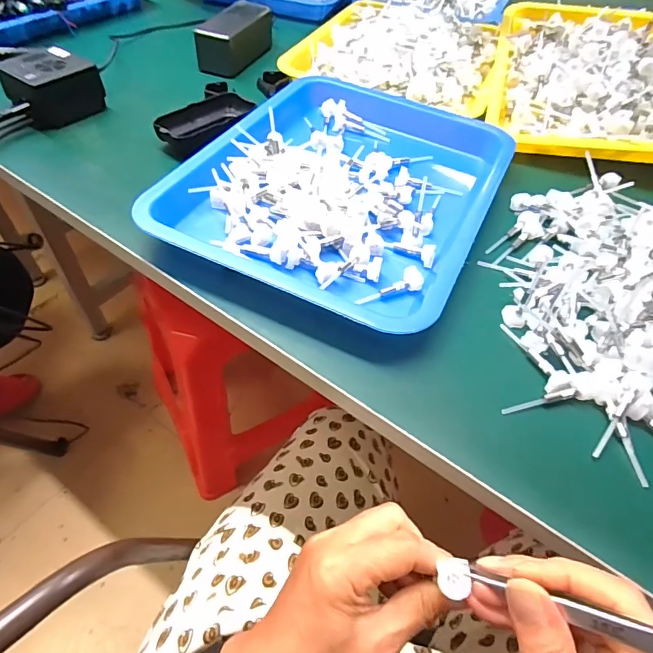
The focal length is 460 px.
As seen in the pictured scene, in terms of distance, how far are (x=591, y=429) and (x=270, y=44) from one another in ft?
2.121

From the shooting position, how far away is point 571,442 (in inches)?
11.81

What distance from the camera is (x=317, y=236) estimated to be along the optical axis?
1.261ft

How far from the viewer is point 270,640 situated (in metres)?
0.235

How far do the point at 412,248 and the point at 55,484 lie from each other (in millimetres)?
986

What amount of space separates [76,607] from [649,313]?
1006mm

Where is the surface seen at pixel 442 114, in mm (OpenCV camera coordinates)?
(133, -243, 524)

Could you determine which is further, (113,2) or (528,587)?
(113,2)

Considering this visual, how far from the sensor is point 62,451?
101.9 centimetres

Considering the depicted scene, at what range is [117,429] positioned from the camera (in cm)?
107.3

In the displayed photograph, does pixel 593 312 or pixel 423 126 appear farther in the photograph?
pixel 423 126

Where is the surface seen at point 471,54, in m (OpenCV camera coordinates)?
(0.195, -0.366, 0.614)

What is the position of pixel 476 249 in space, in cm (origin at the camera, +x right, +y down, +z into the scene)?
(13.6, -7.0, 41.5)

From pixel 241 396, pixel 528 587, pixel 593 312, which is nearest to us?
pixel 528 587

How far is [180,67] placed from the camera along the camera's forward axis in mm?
613

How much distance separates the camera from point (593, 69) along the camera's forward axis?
51.7cm

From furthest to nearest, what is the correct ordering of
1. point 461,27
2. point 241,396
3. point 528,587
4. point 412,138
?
point 241,396 → point 461,27 → point 412,138 → point 528,587

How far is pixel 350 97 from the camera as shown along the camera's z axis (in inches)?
21.03

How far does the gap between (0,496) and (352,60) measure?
1087 mm

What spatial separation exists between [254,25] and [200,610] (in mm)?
690

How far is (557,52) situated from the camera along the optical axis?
1.840 feet

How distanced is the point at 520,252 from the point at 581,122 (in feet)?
0.755

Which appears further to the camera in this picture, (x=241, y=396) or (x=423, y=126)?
(x=241, y=396)
